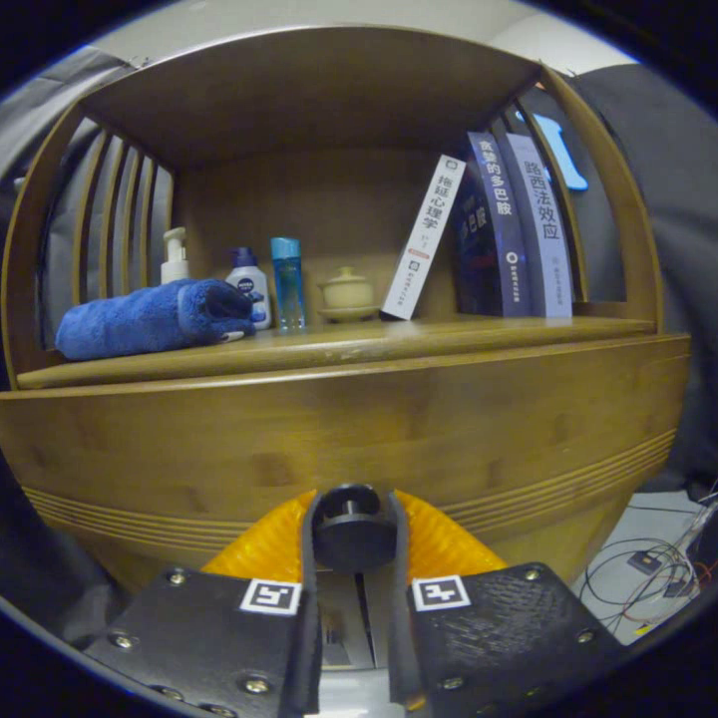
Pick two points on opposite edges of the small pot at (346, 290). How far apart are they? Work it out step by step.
Physical size ≈ 6.5 cm
Edges: (321, 289), (371, 285)
Apparent size = sqrt((371 - 321)^2 + (289 - 285)^2) = 50 px
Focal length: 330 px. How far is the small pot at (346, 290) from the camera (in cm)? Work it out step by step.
Distance from the camera = focal length * physical size / apparent size = 330 * 6.5 / 50 = 42.9 cm
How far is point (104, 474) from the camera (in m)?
0.144
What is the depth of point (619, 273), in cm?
60.8
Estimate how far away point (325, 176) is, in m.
0.466
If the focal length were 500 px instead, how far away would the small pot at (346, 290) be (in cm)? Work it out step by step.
Distance from the camera = focal length * physical size / apparent size = 500 * 6.5 / 50 = 65.0 cm
